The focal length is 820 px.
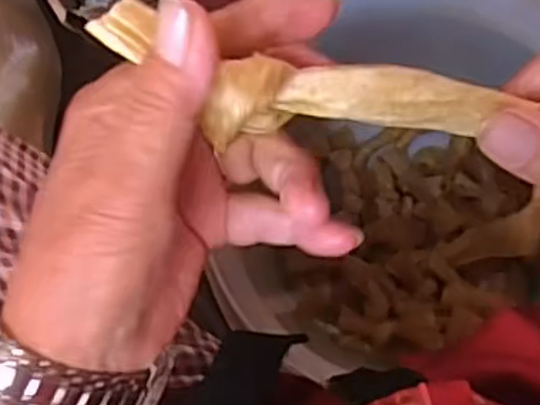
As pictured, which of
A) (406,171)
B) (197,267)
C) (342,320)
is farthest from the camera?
(406,171)

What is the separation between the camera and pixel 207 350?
396 millimetres

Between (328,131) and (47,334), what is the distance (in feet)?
1.676

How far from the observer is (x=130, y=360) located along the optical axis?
0.848 feet

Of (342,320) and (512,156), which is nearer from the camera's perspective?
(512,156)

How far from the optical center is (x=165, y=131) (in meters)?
0.224

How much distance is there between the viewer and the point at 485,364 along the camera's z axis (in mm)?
371

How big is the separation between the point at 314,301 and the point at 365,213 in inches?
3.52

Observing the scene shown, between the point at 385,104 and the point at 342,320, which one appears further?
the point at 342,320

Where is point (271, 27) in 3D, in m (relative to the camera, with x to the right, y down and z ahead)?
(0.000, -0.054, 0.255)

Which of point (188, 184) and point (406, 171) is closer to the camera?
point (188, 184)

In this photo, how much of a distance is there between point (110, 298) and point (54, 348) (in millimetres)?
22

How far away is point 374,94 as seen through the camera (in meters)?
0.255

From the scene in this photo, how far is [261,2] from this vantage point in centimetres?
25.3

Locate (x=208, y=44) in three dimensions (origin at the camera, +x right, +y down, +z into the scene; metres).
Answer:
(-0.016, -0.042, 0.217)

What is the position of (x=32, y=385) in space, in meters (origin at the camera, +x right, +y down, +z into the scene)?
(-0.070, 0.054, 0.238)

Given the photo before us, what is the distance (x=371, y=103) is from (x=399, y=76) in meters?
0.012

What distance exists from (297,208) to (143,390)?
79mm

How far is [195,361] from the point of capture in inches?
15.36

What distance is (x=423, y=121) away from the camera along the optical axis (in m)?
0.263

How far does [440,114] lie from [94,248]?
0.116m

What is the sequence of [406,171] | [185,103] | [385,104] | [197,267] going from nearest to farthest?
[185,103] → [385,104] → [197,267] → [406,171]

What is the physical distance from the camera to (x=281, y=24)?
10.07 inches
